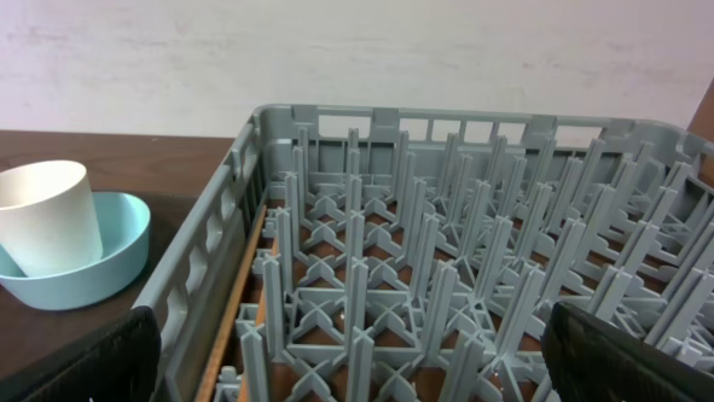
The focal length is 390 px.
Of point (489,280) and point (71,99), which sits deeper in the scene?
point (71,99)
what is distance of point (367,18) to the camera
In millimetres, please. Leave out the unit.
527
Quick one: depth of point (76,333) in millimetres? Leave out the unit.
277
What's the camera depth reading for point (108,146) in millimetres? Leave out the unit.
560
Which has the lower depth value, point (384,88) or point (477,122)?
point (477,122)
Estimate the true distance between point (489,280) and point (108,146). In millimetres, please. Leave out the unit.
552
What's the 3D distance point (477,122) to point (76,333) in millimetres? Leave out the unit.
454
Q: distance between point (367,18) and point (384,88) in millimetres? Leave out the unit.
99
